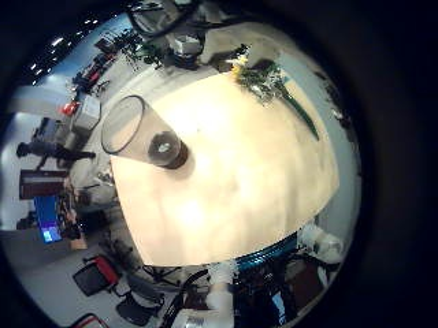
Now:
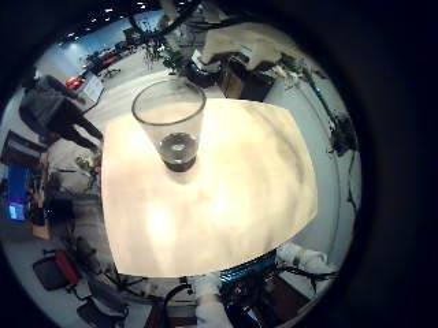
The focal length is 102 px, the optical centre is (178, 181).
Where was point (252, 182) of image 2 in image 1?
[258, 160]
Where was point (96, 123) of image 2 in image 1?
hidden
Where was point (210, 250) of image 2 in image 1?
[221, 239]
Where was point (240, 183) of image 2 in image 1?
[243, 164]
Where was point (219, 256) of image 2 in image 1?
[232, 243]
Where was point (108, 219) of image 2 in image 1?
[129, 221]
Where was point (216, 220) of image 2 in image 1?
[223, 208]
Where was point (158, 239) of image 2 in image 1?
[171, 232]
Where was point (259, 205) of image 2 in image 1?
[270, 185]
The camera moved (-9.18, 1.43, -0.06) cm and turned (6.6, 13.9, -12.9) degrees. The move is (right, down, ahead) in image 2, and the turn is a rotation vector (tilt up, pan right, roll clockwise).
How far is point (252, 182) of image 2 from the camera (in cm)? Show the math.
Match in image 1: (258, 160)
Lens distortion: too large to triangulate
Estimated depth ≈ 34.2 cm
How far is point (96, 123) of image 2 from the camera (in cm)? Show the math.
Match in image 1: hidden, so can't triangulate
Estimated depth ≈ 133.0 cm
